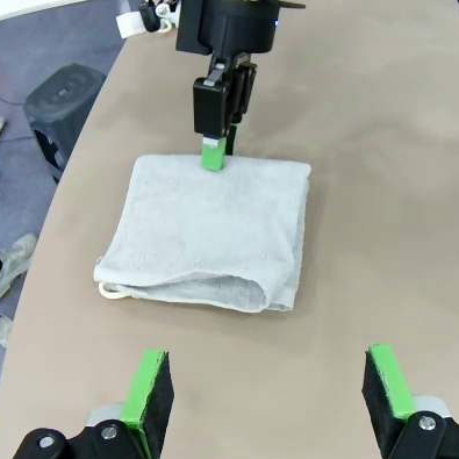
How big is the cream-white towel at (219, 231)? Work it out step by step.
Real span ≈ 19.5 cm
Edges: (120, 222), (302, 240)
Apparent span = √((302 − 120)² + (240 − 222)²) = 183 px
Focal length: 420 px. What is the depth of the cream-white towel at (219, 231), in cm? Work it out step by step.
Distance = focal length × real span / apparent span = 420 × 19.5 / 183 = 44.8 cm
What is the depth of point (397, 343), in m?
0.368
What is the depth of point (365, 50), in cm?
57.6
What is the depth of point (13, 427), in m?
0.333
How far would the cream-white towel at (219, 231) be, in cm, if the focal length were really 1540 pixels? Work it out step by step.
Distance = focal length × real span / apparent span = 1540 × 19.5 / 183 = 164.1 cm
